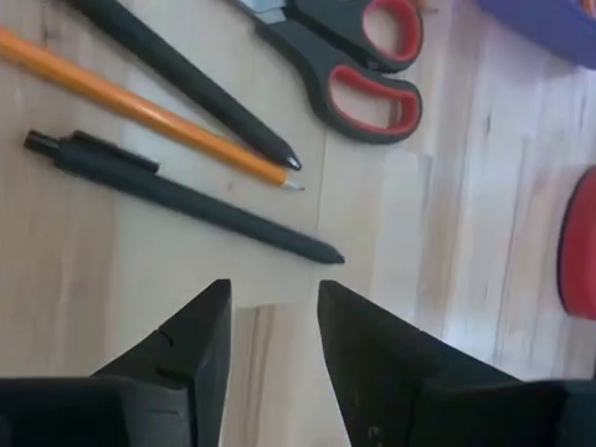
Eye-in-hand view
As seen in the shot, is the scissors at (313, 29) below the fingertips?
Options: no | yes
no

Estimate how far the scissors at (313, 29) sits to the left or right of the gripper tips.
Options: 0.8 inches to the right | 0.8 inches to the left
0.8 inches to the right

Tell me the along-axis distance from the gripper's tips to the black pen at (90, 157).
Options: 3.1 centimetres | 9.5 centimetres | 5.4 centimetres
3.1 centimetres

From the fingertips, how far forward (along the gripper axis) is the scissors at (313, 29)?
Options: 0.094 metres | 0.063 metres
0.094 metres

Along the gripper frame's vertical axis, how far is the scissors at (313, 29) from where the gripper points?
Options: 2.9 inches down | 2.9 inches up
2.9 inches up

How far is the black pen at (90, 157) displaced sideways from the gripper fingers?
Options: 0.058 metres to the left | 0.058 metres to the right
0.058 metres to the left

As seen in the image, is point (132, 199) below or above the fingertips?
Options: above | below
above

